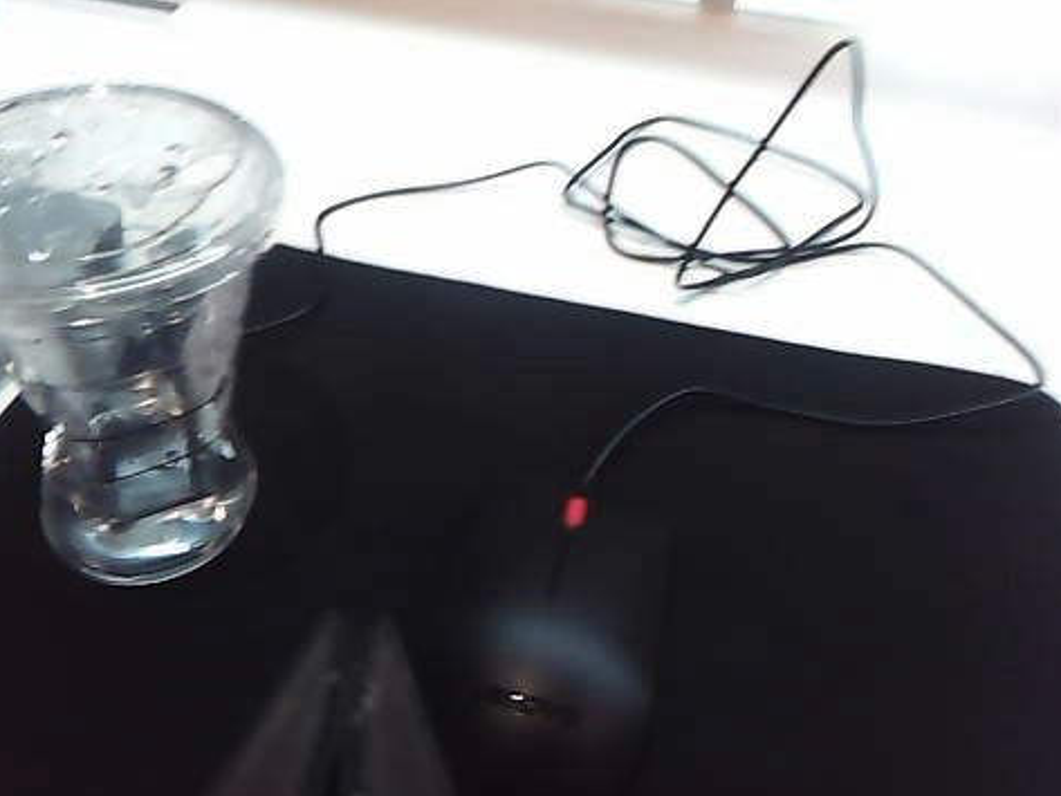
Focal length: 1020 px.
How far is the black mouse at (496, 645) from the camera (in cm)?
28.1
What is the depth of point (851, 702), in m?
0.279
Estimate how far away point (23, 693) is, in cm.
27.0
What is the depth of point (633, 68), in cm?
60.1
